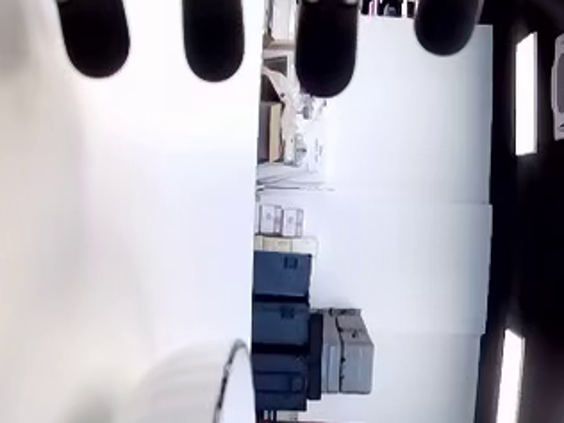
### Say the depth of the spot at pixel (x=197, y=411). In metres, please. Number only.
0.13

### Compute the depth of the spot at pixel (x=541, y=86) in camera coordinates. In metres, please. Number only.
3.50

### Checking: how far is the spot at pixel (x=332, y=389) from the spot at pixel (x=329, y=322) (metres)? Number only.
0.35

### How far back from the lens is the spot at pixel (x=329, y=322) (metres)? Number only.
3.80

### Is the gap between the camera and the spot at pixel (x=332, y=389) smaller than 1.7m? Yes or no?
No.

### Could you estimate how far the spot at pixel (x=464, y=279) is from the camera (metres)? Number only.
3.87

